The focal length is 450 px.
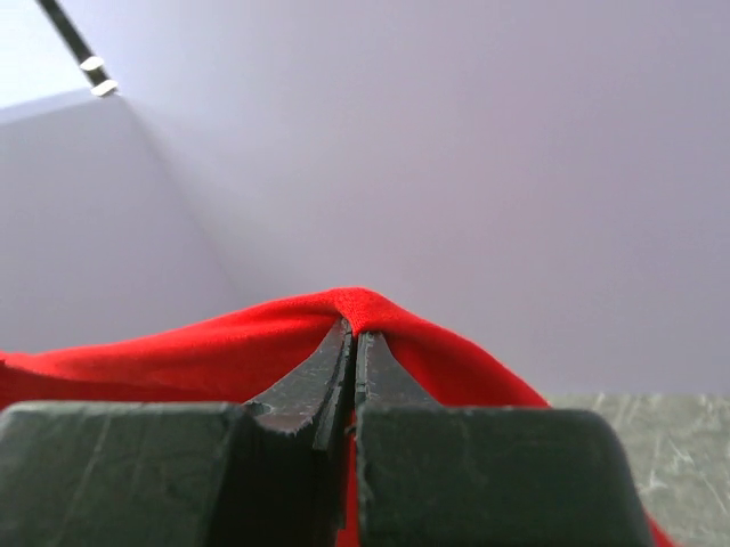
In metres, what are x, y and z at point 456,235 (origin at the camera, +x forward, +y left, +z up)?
(0.841, -0.153, 0.069)

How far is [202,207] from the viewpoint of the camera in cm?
109.1

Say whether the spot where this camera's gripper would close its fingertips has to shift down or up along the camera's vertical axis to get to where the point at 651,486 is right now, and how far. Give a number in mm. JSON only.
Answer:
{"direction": "down", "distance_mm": 313}

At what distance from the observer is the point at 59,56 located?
0.92 metres

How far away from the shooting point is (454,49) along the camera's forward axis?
0.68m

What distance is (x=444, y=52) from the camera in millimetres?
692

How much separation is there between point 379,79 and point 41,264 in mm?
704

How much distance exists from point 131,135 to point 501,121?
790 mm

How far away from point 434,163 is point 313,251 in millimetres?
359

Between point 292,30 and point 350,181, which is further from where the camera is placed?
point 350,181

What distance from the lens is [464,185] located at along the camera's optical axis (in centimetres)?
78.6

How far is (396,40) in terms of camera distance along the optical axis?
27.98 inches

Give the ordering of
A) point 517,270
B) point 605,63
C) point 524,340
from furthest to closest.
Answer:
point 524,340 → point 517,270 → point 605,63

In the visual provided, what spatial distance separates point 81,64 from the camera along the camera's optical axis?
927 mm

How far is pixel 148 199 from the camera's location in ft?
3.30

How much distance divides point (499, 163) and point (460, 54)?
18.2 centimetres

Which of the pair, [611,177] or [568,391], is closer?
[611,177]

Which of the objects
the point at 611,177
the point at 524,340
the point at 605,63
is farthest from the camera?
the point at 524,340

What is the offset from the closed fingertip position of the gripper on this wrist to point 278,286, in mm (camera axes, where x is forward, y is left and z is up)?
(968, 234, -18)

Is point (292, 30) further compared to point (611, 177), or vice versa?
point (292, 30)

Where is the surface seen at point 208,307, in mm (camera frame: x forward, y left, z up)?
(1108, 414, -87)

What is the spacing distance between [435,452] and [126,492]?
2.1cm

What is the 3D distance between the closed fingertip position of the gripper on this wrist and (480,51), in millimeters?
650

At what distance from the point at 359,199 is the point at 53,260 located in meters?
0.59

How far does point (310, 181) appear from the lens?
91.7 cm

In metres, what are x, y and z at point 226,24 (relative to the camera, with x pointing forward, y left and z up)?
(0.816, 0.273, 0.456)

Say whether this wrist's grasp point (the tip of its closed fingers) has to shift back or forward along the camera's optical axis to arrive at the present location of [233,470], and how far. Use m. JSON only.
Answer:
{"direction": "back", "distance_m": 0.115}
